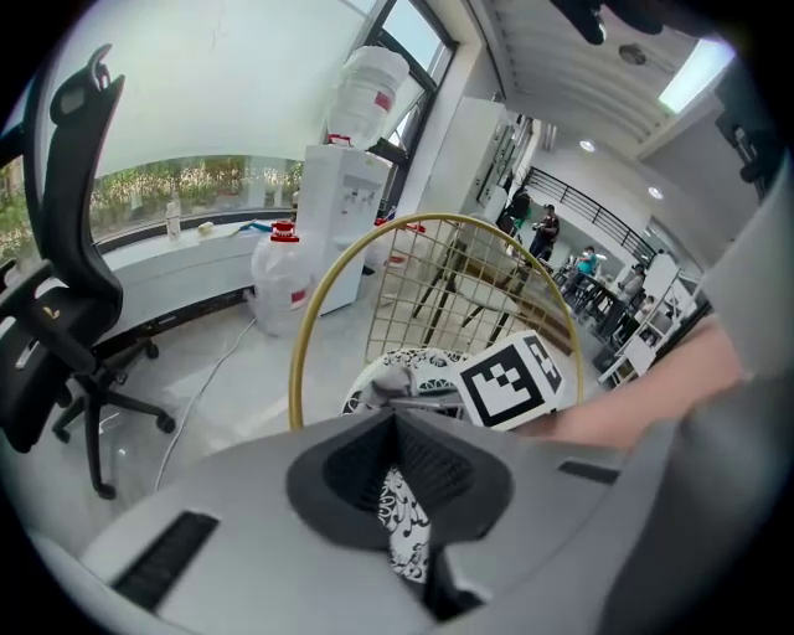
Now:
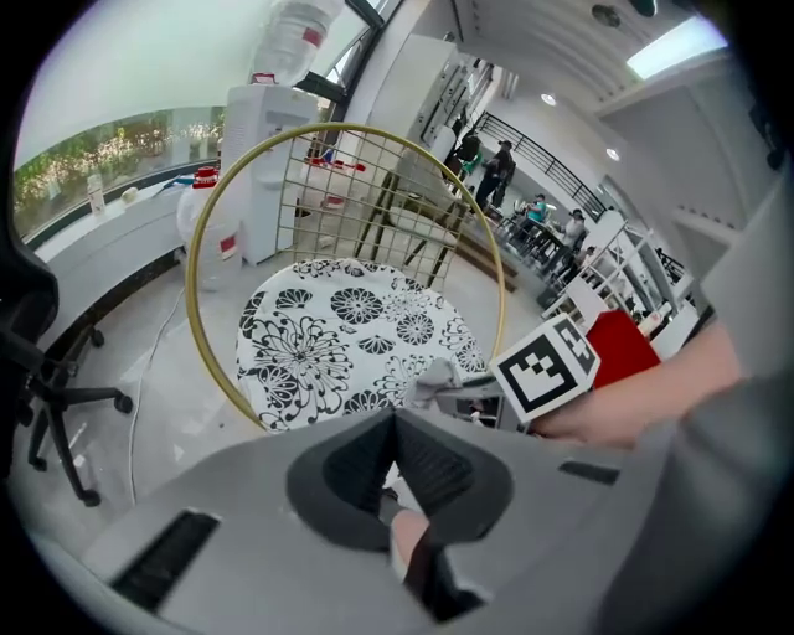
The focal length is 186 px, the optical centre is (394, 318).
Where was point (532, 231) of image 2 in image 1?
[584, 284]
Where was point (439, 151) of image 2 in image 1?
[492, 211]
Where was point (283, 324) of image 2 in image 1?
hidden
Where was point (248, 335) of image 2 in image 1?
hidden
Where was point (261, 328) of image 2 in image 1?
hidden
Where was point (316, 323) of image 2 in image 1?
hidden
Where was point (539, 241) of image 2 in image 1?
[591, 295]
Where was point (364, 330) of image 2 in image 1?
hidden
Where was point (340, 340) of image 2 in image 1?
hidden
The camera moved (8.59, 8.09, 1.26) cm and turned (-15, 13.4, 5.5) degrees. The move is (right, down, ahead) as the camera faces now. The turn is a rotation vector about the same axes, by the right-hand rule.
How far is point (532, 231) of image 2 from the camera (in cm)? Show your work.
Same point in image 1: (584, 284)
Lens distortion: too large to triangulate
Depth by eye ≈ 339.7 cm
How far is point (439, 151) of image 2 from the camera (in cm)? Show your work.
Same point in image 1: (492, 211)
Lens distortion: too large to triangulate
Depth by eye ≈ 184.8 cm
